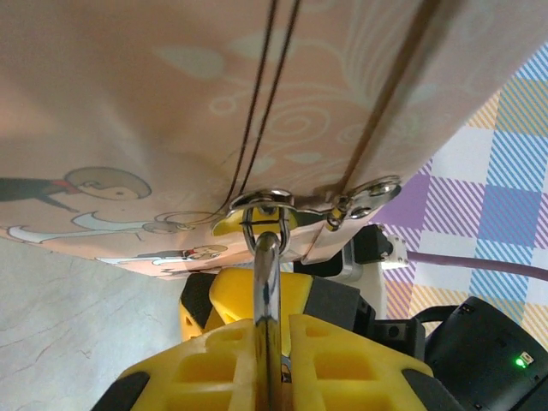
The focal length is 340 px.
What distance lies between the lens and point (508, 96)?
1.750 ft

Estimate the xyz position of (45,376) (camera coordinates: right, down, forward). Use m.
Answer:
(-0.123, 0.093, 0.183)

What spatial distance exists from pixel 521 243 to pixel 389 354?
1.955 ft

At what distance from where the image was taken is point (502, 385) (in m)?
0.187

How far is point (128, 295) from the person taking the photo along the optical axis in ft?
0.895

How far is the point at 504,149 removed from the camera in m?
0.533

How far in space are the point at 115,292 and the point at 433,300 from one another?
0.481 meters

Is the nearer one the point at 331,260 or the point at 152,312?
the point at 331,260

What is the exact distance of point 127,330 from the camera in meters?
0.282

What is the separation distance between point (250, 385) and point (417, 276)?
539 millimetres

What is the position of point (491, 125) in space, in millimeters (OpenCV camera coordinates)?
(357, -130, 534)

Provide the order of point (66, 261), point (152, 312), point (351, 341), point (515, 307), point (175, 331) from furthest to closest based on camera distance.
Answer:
point (515, 307) > point (175, 331) > point (152, 312) > point (66, 261) > point (351, 341)

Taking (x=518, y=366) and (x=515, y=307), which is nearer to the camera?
(x=518, y=366)

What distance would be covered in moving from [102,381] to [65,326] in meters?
0.086

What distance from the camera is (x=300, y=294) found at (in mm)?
135

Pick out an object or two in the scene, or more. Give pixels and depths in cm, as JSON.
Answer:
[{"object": "padlock", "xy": [267, 274], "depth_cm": 6.8}]

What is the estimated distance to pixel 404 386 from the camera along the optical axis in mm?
57

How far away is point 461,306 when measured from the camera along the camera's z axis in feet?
0.719
